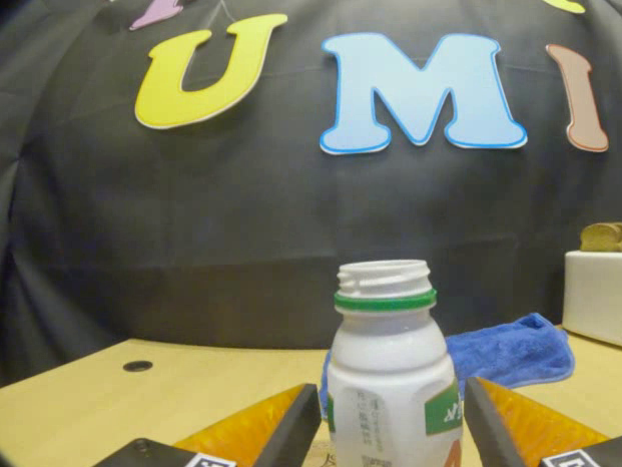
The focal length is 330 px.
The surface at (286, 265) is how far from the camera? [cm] 52.3
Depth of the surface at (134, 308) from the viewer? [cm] 60.3
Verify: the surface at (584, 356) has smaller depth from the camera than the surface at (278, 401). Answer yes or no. no
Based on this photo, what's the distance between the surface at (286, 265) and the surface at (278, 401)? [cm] 40.4
